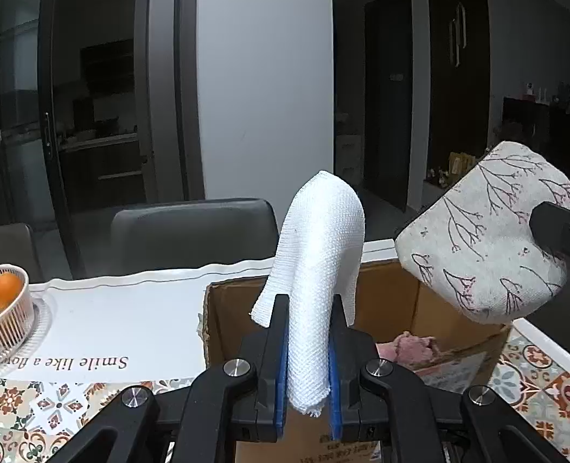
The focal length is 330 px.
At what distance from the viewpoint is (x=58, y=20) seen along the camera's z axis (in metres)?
2.390

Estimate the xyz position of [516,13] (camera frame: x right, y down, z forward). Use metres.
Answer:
(2.148, -2.047, 2.060)

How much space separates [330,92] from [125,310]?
1.227m

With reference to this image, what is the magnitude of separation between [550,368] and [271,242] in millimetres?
561

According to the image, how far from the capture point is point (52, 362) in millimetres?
377

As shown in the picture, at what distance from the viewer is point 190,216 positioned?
677mm

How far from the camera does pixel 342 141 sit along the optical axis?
3486 millimetres

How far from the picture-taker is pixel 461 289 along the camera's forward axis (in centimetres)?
13.9

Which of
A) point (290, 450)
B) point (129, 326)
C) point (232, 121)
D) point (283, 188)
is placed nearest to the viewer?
point (290, 450)

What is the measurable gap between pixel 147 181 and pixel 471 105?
2.480 metres

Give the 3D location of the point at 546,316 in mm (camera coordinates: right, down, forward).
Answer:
(441, 151, 426)

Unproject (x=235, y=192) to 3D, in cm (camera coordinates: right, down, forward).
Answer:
(-22.0, -17.1, 145.0)

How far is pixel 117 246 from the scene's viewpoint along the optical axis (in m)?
0.647

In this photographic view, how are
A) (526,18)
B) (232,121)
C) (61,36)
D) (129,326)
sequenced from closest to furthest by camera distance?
(129,326), (232,121), (526,18), (61,36)

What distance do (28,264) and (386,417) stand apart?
0.811 m

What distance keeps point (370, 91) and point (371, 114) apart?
256mm

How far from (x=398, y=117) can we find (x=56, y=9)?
362.5 centimetres

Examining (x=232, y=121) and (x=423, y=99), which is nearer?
(x=232, y=121)

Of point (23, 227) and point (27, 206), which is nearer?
point (23, 227)

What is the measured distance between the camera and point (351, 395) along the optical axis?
0.235ft

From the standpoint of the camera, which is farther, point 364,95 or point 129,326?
point 364,95

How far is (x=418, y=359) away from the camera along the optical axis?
0.886 feet

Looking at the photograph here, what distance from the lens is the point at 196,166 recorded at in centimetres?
138.3
